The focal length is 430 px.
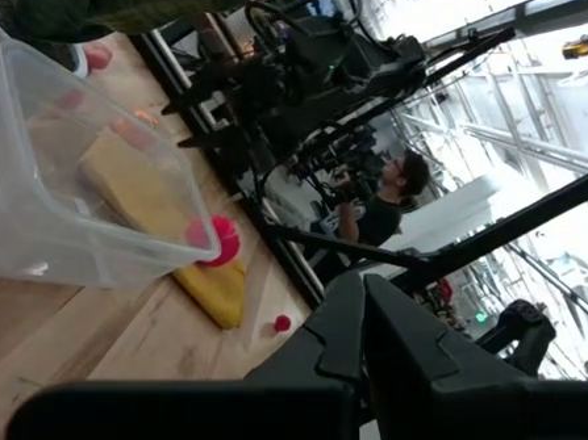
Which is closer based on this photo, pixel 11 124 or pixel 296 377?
pixel 296 377

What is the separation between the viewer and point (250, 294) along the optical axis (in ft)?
1.969

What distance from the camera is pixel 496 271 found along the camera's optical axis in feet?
13.759

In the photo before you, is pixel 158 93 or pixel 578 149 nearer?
pixel 158 93

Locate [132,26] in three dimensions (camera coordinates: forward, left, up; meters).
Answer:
(0.287, 0.105, 0.126)

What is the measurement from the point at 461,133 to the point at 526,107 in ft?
2.514

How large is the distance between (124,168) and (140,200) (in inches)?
1.26

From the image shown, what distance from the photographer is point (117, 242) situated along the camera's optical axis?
25.8 centimetres

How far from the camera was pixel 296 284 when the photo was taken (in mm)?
820

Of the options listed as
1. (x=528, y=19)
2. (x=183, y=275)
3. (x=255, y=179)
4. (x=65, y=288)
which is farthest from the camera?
(x=528, y=19)

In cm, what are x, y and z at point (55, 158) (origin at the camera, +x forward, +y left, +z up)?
(37.2, 19.8, 5.2)

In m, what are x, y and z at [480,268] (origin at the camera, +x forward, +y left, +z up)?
(4.237, -1.925, -0.502)

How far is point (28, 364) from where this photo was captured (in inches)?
10.16

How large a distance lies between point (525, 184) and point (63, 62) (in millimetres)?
4258

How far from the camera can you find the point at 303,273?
33.08 inches

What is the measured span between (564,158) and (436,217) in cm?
115.0

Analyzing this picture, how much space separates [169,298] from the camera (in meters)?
0.418

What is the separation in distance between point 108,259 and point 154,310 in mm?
122

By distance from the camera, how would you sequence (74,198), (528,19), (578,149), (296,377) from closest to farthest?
(296,377), (74,198), (528,19), (578,149)

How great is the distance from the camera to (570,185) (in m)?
0.692

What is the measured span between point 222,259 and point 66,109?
0.720 ft

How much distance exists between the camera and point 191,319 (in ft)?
1.422

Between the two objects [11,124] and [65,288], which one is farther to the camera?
[65,288]
